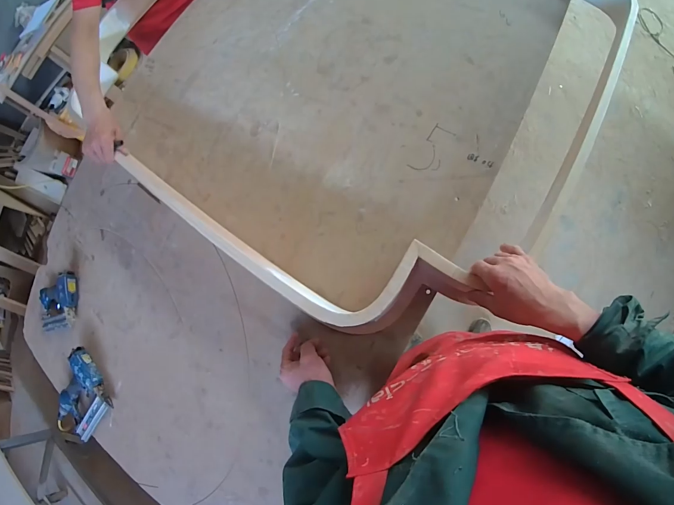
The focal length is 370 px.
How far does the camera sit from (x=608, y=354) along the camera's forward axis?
0.32 m

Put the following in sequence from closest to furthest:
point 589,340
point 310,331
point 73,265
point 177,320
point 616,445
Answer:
point 616,445 < point 589,340 < point 310,331 < point 177,320 < point 73,265

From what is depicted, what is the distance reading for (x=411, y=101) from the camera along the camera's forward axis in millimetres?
683

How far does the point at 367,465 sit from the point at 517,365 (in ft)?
0.55

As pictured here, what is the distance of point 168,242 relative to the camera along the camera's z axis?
0.74m

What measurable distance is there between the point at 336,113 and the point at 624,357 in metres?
0.66

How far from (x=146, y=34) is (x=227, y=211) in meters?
1.03

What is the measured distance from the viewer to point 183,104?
800 millimetres

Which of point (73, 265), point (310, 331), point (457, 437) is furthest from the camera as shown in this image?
point (73, 265)

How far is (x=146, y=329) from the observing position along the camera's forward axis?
2.387 ft

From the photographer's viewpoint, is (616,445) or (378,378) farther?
(378,378)

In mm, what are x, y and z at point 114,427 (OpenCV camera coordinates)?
(-557, 426, 704)

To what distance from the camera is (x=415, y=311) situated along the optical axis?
2.025 feet

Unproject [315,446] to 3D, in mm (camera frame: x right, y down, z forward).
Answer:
(-34, 269, 460)

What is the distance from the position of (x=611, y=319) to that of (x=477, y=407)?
0.742ft

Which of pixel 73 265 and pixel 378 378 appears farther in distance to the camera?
pixel 73 265

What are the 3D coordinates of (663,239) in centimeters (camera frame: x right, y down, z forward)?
(151.5, -5.4, 120.8)

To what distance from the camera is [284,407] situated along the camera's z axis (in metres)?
0.64

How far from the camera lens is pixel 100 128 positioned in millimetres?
629

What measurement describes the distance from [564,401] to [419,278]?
40.9 centimetres

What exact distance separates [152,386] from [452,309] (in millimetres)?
1066

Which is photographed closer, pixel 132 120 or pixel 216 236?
pixel 216 236

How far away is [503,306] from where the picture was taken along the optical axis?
1.422 feet
